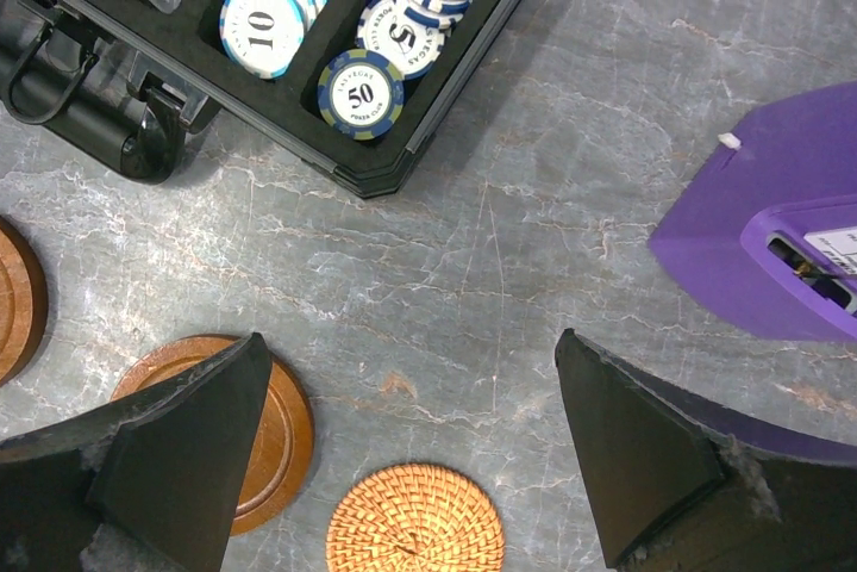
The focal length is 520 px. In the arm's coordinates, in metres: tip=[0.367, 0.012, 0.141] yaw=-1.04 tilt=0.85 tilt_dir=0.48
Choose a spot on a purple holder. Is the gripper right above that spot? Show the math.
Purple holder: at (821, 173)
Spot straight below the gripper: (401, 310)
Error right in the image ~ 0.165 m
Error up in the image ~ 0.061 m
Image right, in the arm's axes = (cos(yaw), sin(yaw)) = (cos(-1.04), sin(-1.04)) = (0.506, -0.862)
Image up, in the arm's axes = (-sin(yaw), cos(yaw)) = (0.862, 0.506)
Move = error right * image right + error up * image up = 0.165 * (0.506, -0.862) + 0.061 * (0.862, 0.506) = (0.136, -0.111) m
Goal = tip + move = (0.367, 0.012) + (0.136, -0.111) = (0.503, -0.099) m
Distance to move = sqrt(0.136**2 + (-0.111)**2) = 0.176 m
Lined up (within 0.02 m)? 0.176 >= 0.02, so no
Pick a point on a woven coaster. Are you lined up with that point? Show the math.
Woven coaster: at (414, 523)
Spot straight below the gripper: (401, 310)
Error right in the image ~ 0.007 m
Error up in the image ~ -0.118 m
Image right, in the arm's axes = (cos(yaw), sin(yaw)) = (cos(-1.04), sin(-1.04)) = (0.506, -0.862)
Image up, in the arm's axes = (-sin(yaw), cos(yaw)) = (0.862, 0.506)
Move = error right * image right + error up * image up = 0.007 * (0.506, -0.862) + (-0.118) * (0.862, 0.506) = (-0.098, -0.066) m
Goal = tip + move = (0.367, 0.012) + (-0.098, -0.066) = (0.269, -0.054) m
Distance to move = sqrt((-0.098)**2 + (-0.066)**2) = 0.118 m
Lined up (within 0.02 m)? 0.118 >= 0.02, so no
